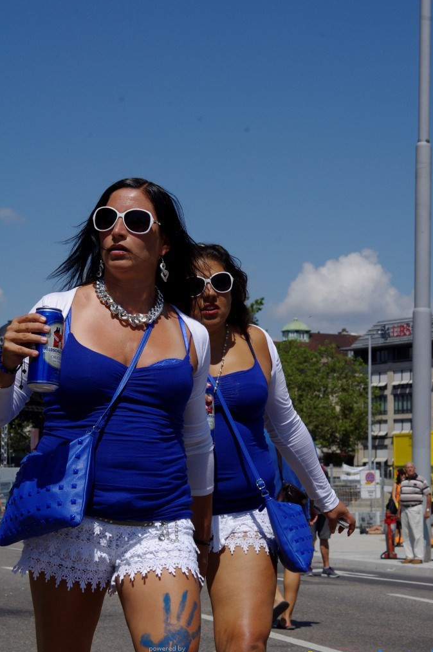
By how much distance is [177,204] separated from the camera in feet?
12.3

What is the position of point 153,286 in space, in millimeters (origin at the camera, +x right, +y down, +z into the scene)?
(-210, -133, 3595)

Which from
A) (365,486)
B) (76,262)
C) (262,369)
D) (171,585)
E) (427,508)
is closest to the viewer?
(171,585)

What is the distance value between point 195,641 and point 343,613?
7.30 metres

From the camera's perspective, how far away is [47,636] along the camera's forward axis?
3.16 m

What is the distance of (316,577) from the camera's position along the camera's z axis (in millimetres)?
15347

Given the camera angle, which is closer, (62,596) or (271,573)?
(62,596)

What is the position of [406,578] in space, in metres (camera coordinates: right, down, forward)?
(2.82, 3.74, 15.90)

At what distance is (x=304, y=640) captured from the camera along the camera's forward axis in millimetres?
8089

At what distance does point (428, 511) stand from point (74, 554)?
16028mm

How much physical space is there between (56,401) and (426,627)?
22.1 feet

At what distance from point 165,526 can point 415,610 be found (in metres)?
7.87

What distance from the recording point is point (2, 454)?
54973 mm

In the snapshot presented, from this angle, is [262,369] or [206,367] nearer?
[206,367]

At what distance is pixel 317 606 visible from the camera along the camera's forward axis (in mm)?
10719

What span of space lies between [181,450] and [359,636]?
5.58 m

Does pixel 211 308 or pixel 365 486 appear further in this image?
pixel 365 486

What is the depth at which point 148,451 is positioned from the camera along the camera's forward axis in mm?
3183

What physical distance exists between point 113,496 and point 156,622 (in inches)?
14.8

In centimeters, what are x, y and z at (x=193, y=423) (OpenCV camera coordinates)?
(-8, 32, 358)

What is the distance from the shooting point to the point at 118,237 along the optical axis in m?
3.47

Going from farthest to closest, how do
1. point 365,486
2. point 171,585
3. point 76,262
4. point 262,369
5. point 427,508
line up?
point 365,486 > point 427,508 > point 262,369 > point 76,262 > point 171,585

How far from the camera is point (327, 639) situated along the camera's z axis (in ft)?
26.8
